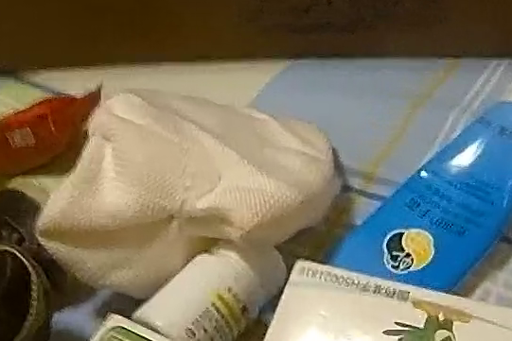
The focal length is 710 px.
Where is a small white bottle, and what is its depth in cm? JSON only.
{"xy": [220, 290], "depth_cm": 21.4}
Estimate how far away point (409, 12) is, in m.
0.303
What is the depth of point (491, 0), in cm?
29.1
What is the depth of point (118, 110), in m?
0.233
